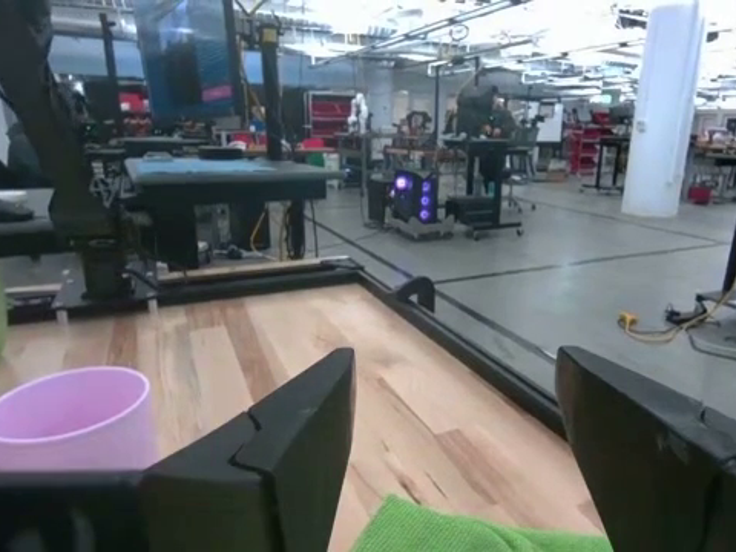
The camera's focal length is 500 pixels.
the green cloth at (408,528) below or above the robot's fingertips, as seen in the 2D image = below
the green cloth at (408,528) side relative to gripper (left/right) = left
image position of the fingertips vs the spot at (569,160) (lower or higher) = lower
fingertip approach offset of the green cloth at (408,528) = 4 in
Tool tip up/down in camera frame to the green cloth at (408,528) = down
